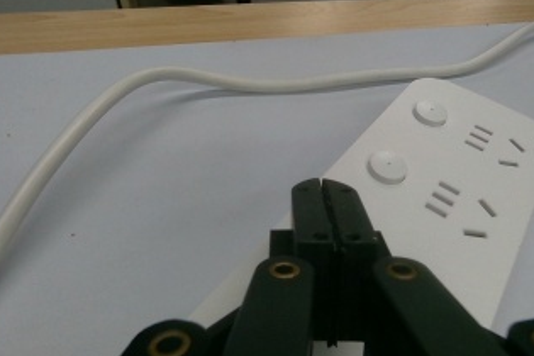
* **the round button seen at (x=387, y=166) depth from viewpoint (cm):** 13.6
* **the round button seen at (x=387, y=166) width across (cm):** 1.4
